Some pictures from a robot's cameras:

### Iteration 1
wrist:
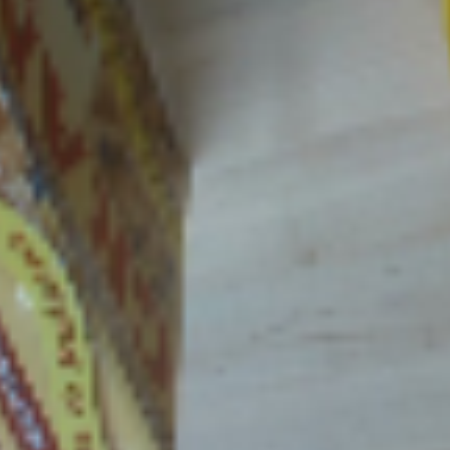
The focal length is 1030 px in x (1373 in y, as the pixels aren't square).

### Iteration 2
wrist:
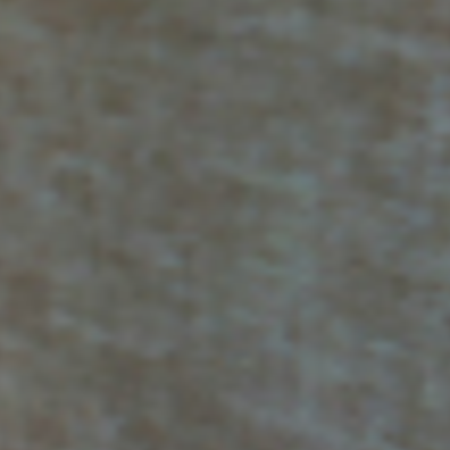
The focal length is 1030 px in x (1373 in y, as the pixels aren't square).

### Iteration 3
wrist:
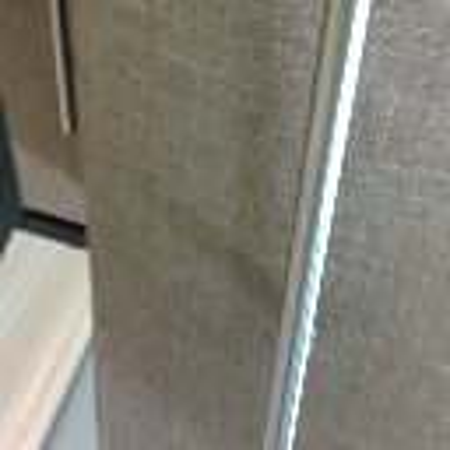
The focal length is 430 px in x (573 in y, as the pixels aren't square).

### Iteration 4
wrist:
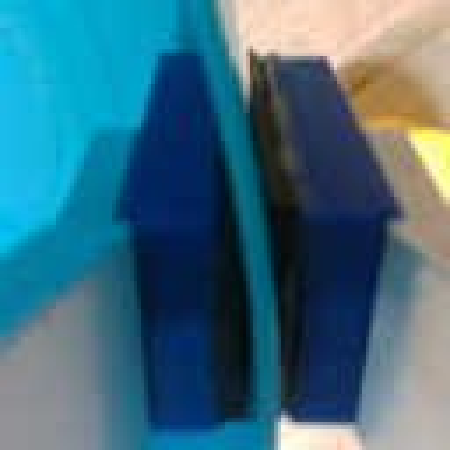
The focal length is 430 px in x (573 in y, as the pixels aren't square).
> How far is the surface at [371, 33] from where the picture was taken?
About 8.9 inches.
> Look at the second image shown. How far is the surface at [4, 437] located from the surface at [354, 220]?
That's roughly 7.5 inches.
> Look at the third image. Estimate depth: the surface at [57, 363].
Estimated at 26.8 inches.
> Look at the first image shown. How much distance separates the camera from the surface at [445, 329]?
Roughly 15.1 inches.
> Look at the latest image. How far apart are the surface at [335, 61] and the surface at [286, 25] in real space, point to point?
About 1.2 inches, straight-line.
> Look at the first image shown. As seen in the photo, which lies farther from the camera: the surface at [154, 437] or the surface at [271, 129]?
The surface at [271, 129] is further away.
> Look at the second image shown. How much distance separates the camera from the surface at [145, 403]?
Close to 17.0 inches.
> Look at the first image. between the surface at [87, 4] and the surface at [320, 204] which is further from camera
It would be the surface at [320, 204].
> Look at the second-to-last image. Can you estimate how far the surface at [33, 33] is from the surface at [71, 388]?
Around 19.6 inches.
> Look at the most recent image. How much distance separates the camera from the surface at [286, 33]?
That's 8.8 inches.
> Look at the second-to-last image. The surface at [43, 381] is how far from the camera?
The surface at [43, 381] sits about 25.3 inches away.
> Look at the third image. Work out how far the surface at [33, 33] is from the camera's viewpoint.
That's 14.2 inches.
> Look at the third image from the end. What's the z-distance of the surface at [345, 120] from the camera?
Its depth is about 13.7 inches.
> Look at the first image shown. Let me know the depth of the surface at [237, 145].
It's roughly 14.1 inches from the lens.
